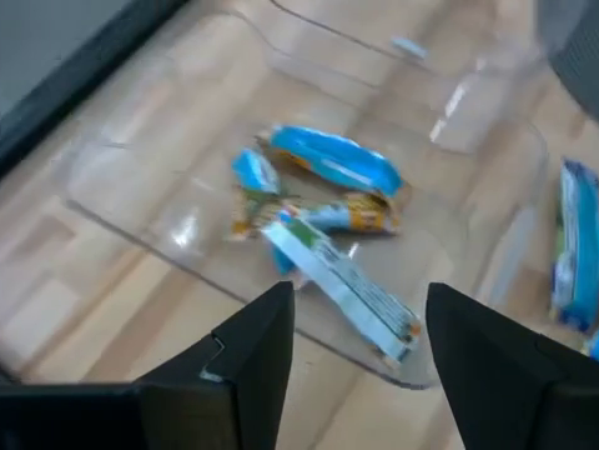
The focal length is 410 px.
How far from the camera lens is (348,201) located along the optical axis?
29.9cm

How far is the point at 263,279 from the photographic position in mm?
305

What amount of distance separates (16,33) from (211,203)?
0.283 meters

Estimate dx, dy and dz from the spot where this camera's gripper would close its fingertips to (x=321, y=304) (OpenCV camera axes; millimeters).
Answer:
(-1, 38, 187)

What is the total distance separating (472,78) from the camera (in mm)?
374

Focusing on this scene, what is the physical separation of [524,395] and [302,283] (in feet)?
0.765

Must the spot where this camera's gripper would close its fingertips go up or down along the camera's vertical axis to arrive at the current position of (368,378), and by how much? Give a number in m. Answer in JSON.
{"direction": "down", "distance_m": 0.085}

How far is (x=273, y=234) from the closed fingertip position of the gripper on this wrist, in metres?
0.167

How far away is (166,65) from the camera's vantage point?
39.3 centimetres

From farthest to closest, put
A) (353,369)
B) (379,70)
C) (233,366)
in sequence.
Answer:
(379,70) → (353,369) → (233,366)

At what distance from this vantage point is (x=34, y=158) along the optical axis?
0.357 meters

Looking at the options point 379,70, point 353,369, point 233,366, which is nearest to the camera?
point 233,366

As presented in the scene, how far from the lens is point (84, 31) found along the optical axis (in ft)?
1.346

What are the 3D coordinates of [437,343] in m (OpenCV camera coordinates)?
(0.033, 0.028, 0.094)

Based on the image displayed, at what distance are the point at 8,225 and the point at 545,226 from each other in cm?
42.9

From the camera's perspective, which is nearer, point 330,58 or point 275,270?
point 275,270

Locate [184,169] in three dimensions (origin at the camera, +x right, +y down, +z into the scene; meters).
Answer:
(-0.097, -0.047, 0.347)

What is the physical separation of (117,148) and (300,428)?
27.0 centimetres

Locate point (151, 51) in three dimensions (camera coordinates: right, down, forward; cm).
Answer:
(-14.3, -16.8, 40.1)

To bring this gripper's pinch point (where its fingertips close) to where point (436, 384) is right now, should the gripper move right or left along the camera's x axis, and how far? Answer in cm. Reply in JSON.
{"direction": "right", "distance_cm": 7.7}

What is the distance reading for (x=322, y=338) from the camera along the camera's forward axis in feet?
0.938

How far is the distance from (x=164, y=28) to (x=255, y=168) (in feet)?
0.704

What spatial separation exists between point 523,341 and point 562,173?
300 millimetres

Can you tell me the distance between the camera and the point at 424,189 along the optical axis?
0.330 metres

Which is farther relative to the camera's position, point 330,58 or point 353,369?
point 330,58

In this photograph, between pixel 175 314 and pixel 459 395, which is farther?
pixel 175 314

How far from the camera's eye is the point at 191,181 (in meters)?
0.341
